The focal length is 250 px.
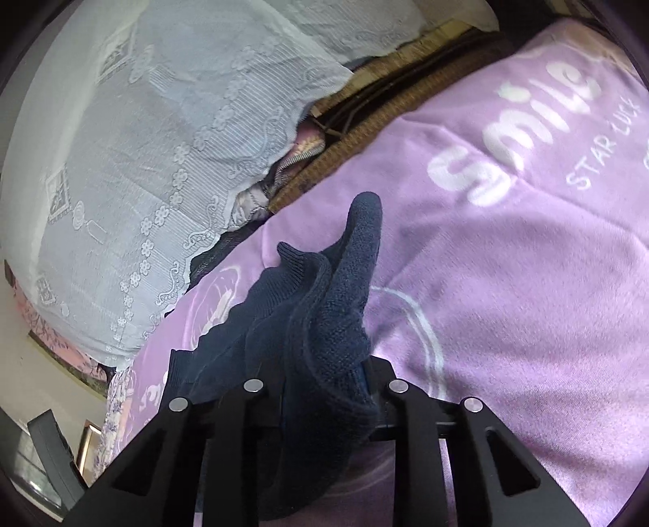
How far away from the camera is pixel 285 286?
0.22m

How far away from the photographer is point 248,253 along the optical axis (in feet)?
1.10

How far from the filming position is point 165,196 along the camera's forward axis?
1.527ft

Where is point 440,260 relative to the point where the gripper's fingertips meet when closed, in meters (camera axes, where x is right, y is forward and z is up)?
(0.066, 0.007, 0.045)

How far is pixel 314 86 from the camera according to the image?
32.8 centimetres

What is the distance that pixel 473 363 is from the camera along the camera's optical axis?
0.09 m

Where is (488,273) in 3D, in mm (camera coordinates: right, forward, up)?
(83, 109, 1)

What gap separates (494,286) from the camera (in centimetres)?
10.2

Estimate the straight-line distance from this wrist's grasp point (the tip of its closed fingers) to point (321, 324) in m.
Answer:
0.04

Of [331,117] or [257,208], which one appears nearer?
[331,117]

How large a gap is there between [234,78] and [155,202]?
334 mm

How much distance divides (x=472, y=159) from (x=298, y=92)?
1.107ft

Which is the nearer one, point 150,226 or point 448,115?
point 448,115

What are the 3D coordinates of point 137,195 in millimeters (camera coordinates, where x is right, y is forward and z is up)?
(-454, 451, 193)

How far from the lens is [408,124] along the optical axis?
0.22 metres

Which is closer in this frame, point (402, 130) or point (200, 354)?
point (402, 130)

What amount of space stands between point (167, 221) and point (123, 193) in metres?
0.15

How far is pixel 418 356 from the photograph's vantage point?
11.4 centimetres

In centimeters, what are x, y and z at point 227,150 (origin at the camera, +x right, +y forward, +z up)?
(-19.0, 40.8, 24.0)

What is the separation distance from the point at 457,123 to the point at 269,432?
0.25 m

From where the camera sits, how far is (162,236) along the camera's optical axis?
0.52 meters

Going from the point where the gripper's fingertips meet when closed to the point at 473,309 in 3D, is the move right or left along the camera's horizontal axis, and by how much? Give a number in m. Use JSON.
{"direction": "right", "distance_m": 0.069}

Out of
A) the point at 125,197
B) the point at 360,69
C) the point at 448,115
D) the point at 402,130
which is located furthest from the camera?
the point at 125,197

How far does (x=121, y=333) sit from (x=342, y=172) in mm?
911

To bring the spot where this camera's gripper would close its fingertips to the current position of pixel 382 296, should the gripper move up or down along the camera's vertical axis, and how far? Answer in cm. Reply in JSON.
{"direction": "up", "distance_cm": 2.4}

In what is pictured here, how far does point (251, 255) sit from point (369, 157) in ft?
0.64

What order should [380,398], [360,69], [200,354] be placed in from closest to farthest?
[380,398]
[200,354]
[360,69]
